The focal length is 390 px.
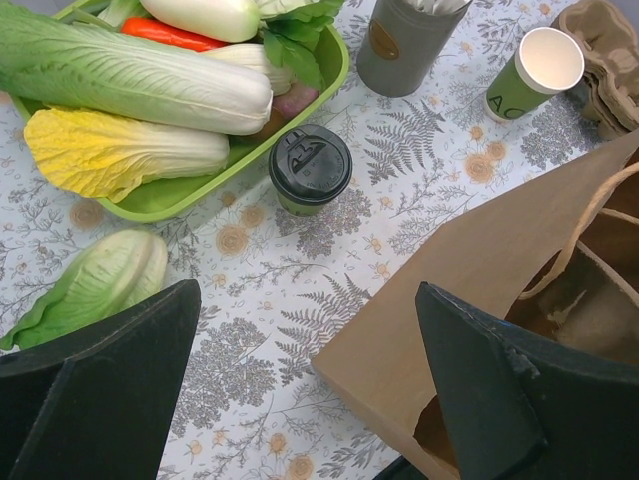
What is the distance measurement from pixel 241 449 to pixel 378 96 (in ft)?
1.646

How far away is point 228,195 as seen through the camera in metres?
0.512

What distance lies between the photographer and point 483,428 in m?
0.093

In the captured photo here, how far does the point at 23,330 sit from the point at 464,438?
40.4 cm

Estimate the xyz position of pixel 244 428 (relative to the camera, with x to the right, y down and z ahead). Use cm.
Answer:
(-7.9, 21.6, 45.6)

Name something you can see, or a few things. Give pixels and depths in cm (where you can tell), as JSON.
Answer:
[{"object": "brown paper bag", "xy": [499, 250]}, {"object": "grey straw holder", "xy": [403, 39], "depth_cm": 46.6}, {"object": "loose leafy cabbage", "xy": [94, 285], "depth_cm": 38.3}, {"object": "takeout coffee", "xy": [310, 165], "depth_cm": 40.9}, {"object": "lidless green cup", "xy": [534, 72], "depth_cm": 48.2}]

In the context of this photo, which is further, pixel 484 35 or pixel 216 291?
pixel 484 35

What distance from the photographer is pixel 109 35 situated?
37.5 cm

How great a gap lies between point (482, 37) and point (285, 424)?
2.098 ft

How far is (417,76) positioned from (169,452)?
22.36 inches

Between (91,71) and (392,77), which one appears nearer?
(91,71)

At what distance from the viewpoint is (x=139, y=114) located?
0.404 meters

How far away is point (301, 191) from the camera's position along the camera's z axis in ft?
1.316

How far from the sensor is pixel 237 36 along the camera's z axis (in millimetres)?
439

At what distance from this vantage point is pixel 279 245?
1.661 feet

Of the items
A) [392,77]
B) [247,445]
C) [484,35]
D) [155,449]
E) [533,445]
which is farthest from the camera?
[484,35]

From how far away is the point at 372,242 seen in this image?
522 mm

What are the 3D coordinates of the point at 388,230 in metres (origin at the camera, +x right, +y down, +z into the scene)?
(0.104, -0.018, 0.529)
